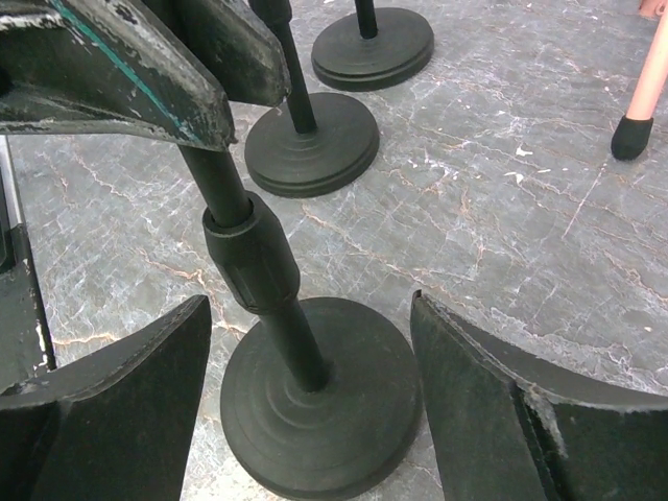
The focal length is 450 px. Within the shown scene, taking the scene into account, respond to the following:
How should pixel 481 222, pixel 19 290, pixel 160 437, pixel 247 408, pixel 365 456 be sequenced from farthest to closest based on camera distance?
pixel 19 290 → pixel 481 222 → pixel 247 408 → pixel 365 456 → pixel 160 437

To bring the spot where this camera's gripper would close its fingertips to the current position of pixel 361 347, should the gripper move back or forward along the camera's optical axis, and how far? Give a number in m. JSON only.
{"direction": "forward", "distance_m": 0.093}

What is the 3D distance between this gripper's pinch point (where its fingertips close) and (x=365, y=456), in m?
0.108

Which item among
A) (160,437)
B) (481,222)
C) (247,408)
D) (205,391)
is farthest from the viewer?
(481,222)

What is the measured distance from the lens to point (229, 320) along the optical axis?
11.32 inches

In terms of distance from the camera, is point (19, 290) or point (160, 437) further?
point (19, 290)

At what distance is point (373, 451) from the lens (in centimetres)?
21.6

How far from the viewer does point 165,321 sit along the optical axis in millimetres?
115

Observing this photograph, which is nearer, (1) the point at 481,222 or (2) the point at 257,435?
(2) the point at 257,435

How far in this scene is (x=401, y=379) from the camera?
0.232m

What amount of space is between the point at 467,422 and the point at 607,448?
0.150 feet

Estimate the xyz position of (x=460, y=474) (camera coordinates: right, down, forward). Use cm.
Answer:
(2.8, 5.0, 10.1)

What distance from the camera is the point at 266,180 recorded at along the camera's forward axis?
342 mm

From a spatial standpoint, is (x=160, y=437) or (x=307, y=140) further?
(x=307, y=140)

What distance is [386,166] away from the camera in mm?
342

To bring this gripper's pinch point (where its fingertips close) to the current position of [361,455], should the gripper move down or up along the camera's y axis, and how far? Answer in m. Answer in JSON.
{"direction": "down", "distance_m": 0.081}

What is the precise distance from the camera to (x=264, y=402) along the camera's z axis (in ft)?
0.772

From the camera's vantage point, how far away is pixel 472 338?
104 millimetres

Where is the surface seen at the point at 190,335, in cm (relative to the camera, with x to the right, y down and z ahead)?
(-3.9, 2.3, 12.1)

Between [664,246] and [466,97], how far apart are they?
182 millimetres

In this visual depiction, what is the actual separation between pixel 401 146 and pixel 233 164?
0.255 metres

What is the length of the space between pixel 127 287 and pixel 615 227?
32.4cm

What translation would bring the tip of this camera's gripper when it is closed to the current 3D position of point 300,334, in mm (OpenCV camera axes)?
(-6, 17, 33)

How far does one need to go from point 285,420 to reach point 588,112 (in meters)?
0.302

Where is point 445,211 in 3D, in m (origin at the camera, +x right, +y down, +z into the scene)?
(0.075, -0.026, 0.308)

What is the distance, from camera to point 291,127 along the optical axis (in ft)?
1.173

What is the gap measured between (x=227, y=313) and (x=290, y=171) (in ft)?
0.381
